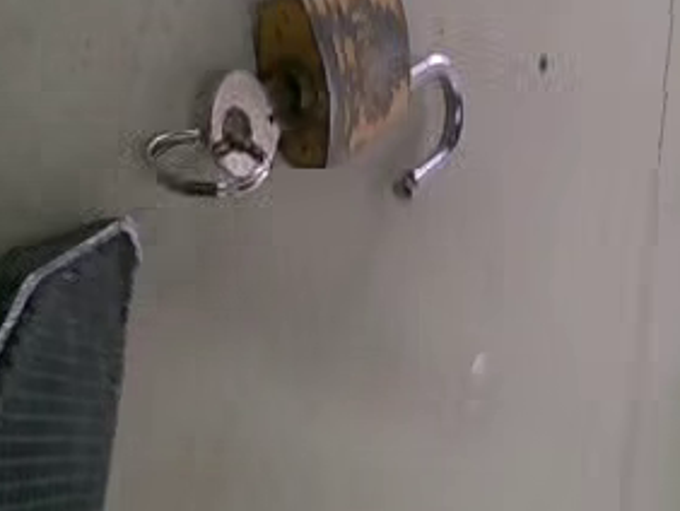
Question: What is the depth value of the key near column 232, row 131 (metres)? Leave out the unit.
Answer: 0.122

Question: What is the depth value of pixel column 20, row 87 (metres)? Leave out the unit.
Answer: 0.097

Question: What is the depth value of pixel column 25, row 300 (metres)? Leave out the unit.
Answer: 0.077

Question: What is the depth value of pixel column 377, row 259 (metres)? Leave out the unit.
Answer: 0.158

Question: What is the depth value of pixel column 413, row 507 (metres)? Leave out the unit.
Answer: 0.170

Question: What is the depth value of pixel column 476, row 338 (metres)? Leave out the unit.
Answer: 0.190

